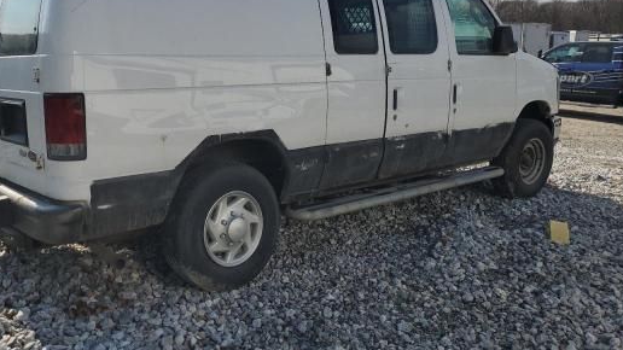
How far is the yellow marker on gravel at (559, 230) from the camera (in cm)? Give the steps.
Opposite edges: (559, 220), (559, 244)
True size ≈ 21.6 cm
Size in pixels = 244 - 220 = 24 px
Focal length ≈ 590 px
Depth = focal length * true size / size in pixels = 590 * 21.6 / 24 = 531.0 cm
